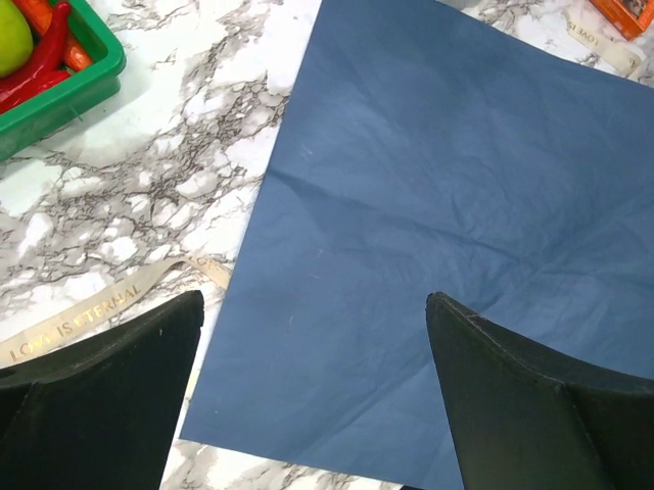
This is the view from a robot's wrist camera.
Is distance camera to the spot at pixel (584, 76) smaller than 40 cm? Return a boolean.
false

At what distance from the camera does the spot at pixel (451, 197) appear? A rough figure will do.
46 cm

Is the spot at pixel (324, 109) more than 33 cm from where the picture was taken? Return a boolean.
true

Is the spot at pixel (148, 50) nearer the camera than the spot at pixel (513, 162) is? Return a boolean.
true

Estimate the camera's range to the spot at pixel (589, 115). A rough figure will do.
51 cm

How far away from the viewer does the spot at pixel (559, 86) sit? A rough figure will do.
51 cm

